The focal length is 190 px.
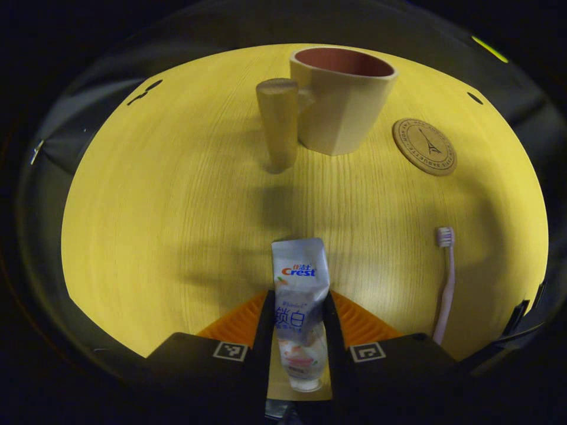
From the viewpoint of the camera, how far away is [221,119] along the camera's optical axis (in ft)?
0.67

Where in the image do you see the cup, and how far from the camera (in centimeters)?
(342,97), 10.1 centimeters

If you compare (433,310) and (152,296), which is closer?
(433,310)

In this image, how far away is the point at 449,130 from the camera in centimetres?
16.9

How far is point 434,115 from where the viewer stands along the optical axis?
0.582 feet

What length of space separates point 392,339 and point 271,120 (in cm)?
15.3

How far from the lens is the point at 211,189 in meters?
0.18

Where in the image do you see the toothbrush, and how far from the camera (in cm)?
(448, 294), 11.7 cm

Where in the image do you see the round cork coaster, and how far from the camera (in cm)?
(424,146), 16.4 cm

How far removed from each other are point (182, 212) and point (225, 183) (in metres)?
0.06

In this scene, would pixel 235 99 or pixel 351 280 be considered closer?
pixel 351 280

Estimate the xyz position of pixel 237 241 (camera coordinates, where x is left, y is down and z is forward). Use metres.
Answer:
(0.041, 0.028, 0.162)

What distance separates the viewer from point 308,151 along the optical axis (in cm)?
17.7

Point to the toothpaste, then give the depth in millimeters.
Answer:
(299, 295), 123 millimeters

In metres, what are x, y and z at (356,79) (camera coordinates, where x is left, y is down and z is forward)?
(-0.042, -0.094, 0.082)

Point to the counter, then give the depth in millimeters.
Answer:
(160, 195), 185 millimeters

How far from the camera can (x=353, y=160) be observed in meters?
0.17

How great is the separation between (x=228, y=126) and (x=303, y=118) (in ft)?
0.34

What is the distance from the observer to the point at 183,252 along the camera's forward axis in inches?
6.47

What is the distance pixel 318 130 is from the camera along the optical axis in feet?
0.47

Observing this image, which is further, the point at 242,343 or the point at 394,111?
the point at 394,111

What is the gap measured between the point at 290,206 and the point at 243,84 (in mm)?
232
